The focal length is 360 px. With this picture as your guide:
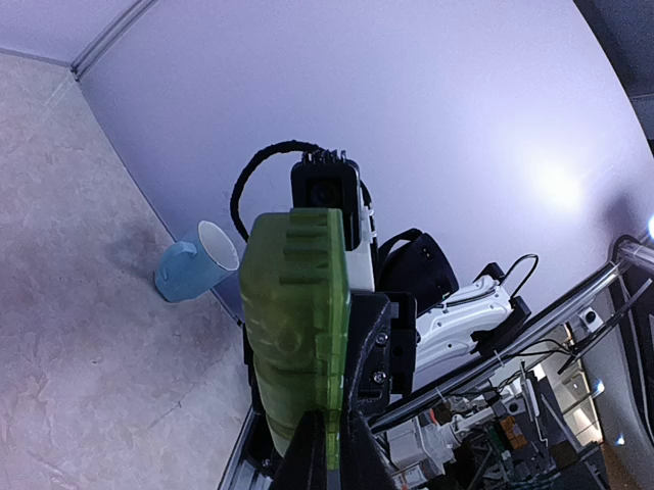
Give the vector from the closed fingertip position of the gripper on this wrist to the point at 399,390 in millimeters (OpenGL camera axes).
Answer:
(41, -35, -105)

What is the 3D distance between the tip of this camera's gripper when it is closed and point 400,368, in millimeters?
111

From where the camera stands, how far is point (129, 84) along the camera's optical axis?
0.61 meters

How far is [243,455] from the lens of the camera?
0.42 metres

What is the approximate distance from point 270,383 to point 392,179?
573mm

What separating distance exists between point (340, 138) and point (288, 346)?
1.883 feet

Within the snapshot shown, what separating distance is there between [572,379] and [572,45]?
5.60 m

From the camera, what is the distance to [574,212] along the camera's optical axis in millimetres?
616

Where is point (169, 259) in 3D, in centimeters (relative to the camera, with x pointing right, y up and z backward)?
(-21.2, -1.9, -45.0)

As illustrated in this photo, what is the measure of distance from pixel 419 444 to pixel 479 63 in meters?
0.83

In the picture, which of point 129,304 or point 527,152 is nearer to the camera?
point 129,304

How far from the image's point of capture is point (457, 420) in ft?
4.02

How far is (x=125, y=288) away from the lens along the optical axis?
418mm

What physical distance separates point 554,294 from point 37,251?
0.88 metres

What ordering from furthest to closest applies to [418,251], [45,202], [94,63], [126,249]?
[94,63] → [126,249] → [45,202] → [418,251]

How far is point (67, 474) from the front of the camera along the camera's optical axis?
20.4cm

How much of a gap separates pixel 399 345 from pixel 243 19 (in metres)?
0.64

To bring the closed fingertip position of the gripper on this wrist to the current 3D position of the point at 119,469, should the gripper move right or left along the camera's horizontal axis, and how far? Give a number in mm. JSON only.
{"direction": "left", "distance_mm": 198}

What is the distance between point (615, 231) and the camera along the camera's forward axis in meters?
0.62

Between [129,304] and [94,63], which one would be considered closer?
[129,304]

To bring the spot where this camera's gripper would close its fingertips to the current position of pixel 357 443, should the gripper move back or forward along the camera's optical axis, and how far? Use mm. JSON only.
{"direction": "back", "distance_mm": 21}

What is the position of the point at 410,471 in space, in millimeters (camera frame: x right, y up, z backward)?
(187, -514, -699)

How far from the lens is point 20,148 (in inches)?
13.50

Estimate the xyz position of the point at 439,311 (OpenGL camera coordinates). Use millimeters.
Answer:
(123, -73, -382)

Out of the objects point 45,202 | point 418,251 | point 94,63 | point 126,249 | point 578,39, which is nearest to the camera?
point 418,251

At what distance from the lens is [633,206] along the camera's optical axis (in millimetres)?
599

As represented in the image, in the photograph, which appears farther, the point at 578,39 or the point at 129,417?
the point at 578,39
